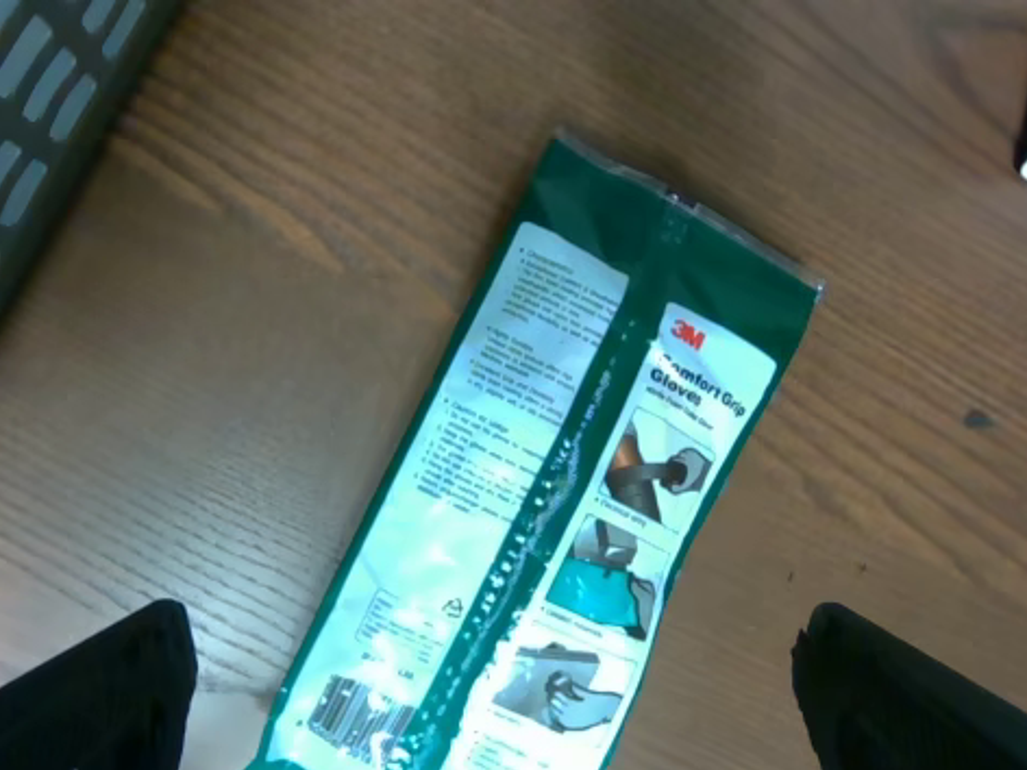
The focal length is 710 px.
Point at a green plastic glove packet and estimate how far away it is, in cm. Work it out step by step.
Pixel: (464, 681)
Endpoints: (396, 455), (671, 587)
Size in the image = sqrt((671 - 396)^2 + (587 - 455)^2) = 305 px
Real size ≈ 12.8 cm
Depth = focal length * real size / size in the image = 710 * 12.8 / 305 = 29.8 cm
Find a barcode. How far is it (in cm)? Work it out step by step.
Pixel: (357, 721)
Endpoints: (321, 701), (397, 739)
Size in the image = sqrt((397 - 321)^2 + (739 - 701)^2) = 85 px
Real size ≈ 3.4 cm
Depth = focal length * real size / size in the image = 710 * 3.4 / 85 = 28.4 cm
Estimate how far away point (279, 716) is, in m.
0.280
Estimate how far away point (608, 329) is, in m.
0.286
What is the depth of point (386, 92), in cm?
32.2
